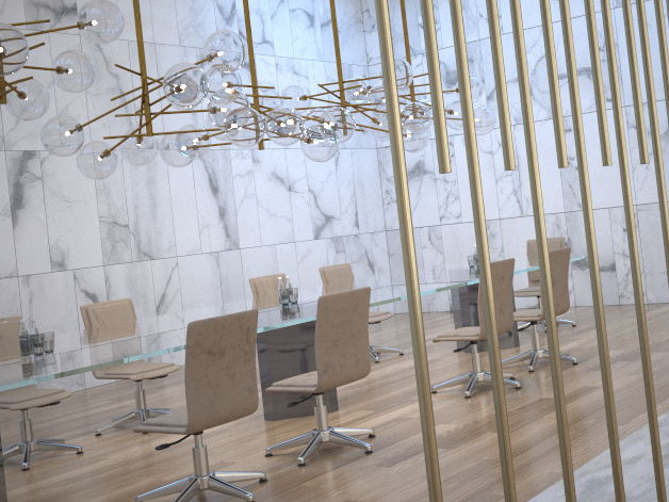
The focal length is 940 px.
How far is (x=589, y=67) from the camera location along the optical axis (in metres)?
11.8

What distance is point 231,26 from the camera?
1207 cm

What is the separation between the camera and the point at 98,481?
6033 mm

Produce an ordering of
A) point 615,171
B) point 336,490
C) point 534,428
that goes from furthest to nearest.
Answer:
point 615,171 → point 534,428 → point 336,490

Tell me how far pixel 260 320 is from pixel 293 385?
596mm

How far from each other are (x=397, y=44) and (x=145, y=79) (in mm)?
8005

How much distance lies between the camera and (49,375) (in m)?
4.71

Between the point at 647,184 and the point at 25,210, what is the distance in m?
7.20

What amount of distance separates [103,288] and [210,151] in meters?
2.25

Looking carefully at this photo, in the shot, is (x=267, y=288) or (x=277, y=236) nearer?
(x=267, y=288)

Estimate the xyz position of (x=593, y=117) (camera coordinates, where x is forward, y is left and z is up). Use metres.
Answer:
(11.85, -3.33, 1.71)

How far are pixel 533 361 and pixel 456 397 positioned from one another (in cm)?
106

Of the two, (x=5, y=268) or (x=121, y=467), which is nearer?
(x=121, y=467)

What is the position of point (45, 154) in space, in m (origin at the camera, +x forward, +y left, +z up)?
(9.97, 2.96, 1.01)

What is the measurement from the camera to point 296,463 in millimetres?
5823

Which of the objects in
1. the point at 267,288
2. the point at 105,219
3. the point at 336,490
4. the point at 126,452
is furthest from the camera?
the point at 105,219

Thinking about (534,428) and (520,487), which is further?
(534,428)

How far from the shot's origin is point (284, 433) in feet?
22.1

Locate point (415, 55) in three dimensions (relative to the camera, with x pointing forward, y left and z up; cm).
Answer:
(1356, -118, 283)

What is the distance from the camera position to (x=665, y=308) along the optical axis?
11.0 metres

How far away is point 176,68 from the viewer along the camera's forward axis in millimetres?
5916

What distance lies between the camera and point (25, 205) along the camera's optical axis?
977 centimetres

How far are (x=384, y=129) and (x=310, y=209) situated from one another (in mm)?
4547
